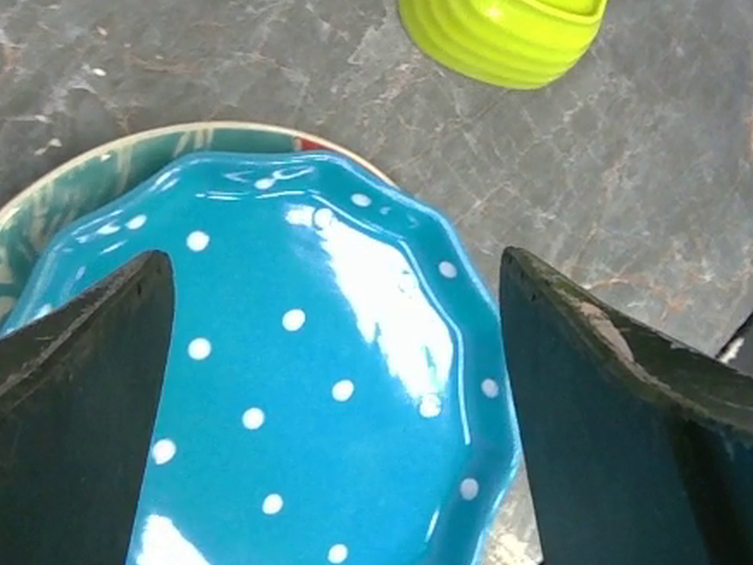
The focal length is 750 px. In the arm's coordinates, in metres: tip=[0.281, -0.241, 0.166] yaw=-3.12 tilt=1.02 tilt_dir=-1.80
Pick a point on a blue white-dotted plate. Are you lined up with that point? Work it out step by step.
Blue white-dotted plate: pixel (333, 459)
Where the gripper would land if lowered straight down: (201, 255)
Error right in the image ~ 0.050 m
Error up in the image ~ -0.077 m
Image right, in the arm's axes = (cos(yaw), sin(yaw)) = (cos(-3.12), sin(-3.12)) = (-1.000, -0.022)
Image up, in the arm's axes = (-sin(yaw), cos(yaw)) = (0.022, -1.000)
Move = error right * image right + error up * image up = 0.050 * (-1.000, -0.022) + (-0.077) * (0.022, -1.000) = (-0.052, 0.076) m
Target = tip + move = (0.281, -0.241) + (-0.052, 0.076) = (0.229, -0.165) m
Distance to move = sqrt((-0.052)**2 + 0.076**2) = 0.092 m
Lined up (within 0.02 m)? 0.092 >= 0.02, so no
